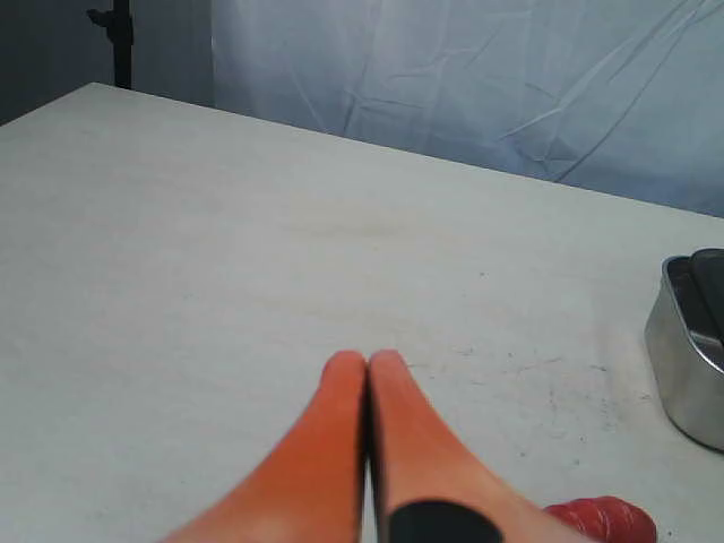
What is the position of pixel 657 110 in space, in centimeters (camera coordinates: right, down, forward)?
(36.3, -16.7, 68.7)

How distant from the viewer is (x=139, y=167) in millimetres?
546

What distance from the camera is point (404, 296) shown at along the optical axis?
0.438 metres

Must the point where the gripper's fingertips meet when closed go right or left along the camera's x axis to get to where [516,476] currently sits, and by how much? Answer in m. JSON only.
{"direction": "right", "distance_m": 0.086}

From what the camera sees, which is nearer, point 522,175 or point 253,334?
point 253,334

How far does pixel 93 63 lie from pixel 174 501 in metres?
0.718

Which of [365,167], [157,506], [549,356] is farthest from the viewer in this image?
[365,167]

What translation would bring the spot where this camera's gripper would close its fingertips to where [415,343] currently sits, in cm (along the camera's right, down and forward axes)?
(3.7, 3.7, 27.5)

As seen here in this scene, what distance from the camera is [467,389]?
14.38 inches

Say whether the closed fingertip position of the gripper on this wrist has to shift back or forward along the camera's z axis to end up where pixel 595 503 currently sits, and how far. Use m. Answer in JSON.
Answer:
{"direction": "forward", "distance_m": 0.156}

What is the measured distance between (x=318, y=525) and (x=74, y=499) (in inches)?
10.25

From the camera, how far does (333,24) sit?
27.34 inches

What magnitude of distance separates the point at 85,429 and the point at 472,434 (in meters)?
0.216

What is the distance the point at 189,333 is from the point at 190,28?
0.507 metres

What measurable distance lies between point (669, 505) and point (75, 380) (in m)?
0.345

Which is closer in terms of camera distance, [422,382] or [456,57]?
[422,382]

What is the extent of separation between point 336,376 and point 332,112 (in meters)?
0.685

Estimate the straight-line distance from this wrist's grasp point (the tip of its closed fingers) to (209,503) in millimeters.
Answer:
197

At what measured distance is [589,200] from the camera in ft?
2.141

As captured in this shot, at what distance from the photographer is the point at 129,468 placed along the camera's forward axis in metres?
0.284

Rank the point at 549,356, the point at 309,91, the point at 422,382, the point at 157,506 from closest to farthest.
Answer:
the point at 157,506, the point at 422,382, the point at 549,356, the point at 309,91

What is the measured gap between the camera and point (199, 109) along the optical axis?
0.698 m

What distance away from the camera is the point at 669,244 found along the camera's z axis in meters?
0.587

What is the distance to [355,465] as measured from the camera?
7.7 cm

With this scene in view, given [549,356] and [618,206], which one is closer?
[549,356]

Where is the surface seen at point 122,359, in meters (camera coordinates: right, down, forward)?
(-0.145, 0.069, 0.343)

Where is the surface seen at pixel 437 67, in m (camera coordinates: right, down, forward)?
(0.096, -0.224, 0.699)
